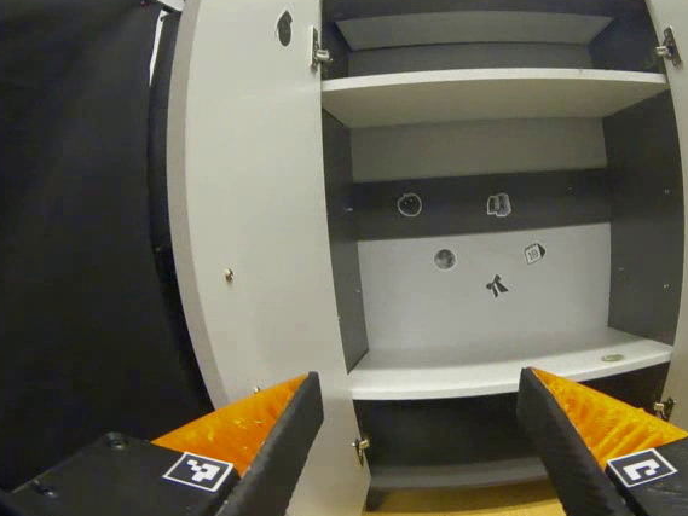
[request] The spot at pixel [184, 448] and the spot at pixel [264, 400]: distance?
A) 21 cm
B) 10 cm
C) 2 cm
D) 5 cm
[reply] D
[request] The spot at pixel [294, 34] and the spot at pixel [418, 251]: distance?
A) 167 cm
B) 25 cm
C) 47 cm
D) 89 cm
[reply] C
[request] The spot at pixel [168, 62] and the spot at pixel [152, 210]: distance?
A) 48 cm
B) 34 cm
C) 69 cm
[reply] A
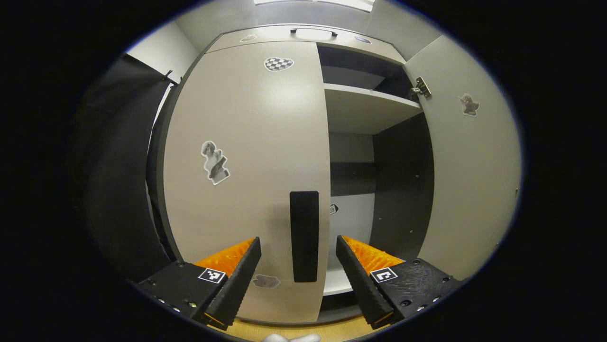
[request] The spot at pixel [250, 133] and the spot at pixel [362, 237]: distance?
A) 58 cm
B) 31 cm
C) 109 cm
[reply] A
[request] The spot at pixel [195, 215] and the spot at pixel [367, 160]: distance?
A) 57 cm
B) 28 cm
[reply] A
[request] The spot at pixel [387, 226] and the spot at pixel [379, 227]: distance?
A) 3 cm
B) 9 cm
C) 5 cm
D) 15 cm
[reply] C
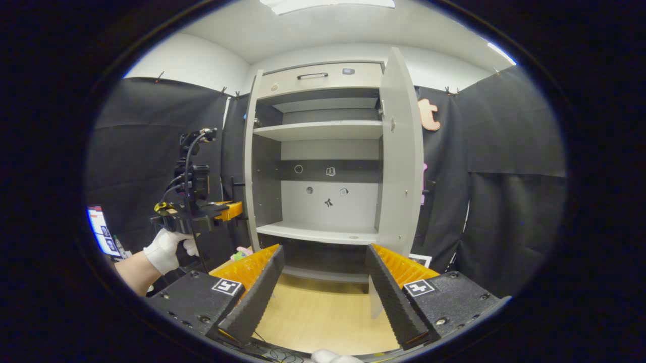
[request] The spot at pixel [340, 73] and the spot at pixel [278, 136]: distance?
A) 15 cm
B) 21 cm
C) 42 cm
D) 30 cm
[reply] C
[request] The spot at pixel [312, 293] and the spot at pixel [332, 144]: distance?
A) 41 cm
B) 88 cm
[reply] B
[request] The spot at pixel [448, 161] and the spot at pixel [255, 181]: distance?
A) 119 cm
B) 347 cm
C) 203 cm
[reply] A
